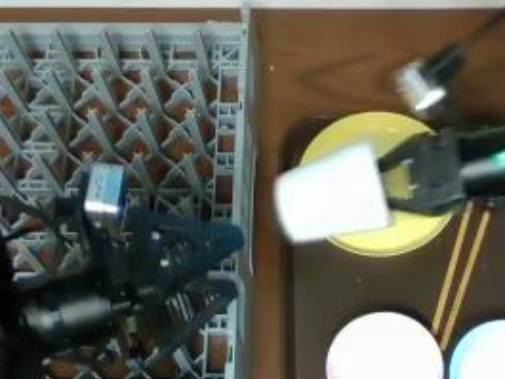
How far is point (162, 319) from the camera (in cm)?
67.5
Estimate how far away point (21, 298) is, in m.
0.589
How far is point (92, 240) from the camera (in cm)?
58.5
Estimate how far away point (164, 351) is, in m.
0.672
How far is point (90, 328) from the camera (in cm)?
60.1
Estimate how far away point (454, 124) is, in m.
0.688
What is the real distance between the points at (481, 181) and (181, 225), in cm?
26.0
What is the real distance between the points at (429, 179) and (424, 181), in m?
0.006
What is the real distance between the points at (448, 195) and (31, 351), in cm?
33.8
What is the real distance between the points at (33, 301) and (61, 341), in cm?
3.4
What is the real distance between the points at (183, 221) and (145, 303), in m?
0.066
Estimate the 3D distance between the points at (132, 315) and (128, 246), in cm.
4.6
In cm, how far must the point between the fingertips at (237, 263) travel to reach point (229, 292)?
4.5
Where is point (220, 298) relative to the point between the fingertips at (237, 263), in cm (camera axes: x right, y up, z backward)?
-1.7, -2.5, -3.6
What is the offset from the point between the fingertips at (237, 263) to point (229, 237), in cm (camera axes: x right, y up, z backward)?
-0.1, 1.6, 4.6
